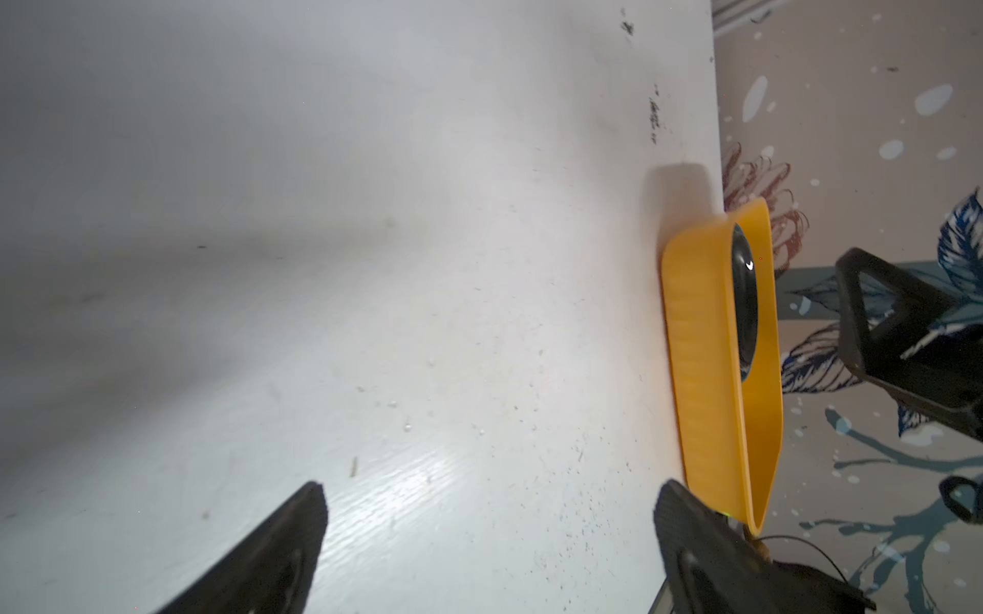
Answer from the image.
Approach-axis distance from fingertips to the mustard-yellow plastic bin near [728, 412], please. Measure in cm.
20.8 centimeters

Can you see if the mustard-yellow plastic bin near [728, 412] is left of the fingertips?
no

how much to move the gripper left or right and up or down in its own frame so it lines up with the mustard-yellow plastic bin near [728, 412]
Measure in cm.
right 25.4 centimeters, down 17.3 centimeters

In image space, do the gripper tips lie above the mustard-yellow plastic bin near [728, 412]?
no

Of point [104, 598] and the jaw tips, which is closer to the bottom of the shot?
point [104, 598]

